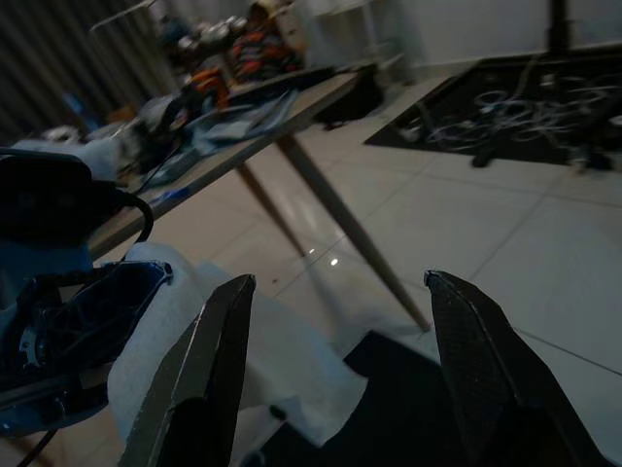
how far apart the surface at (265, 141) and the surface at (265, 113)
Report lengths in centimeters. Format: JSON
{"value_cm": 6.9}
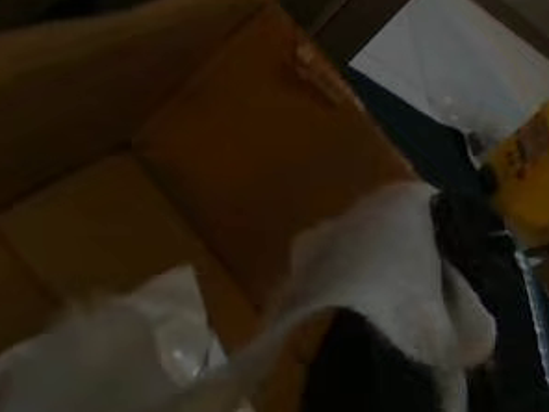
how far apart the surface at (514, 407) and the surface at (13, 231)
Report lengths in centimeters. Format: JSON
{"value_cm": 42.5}
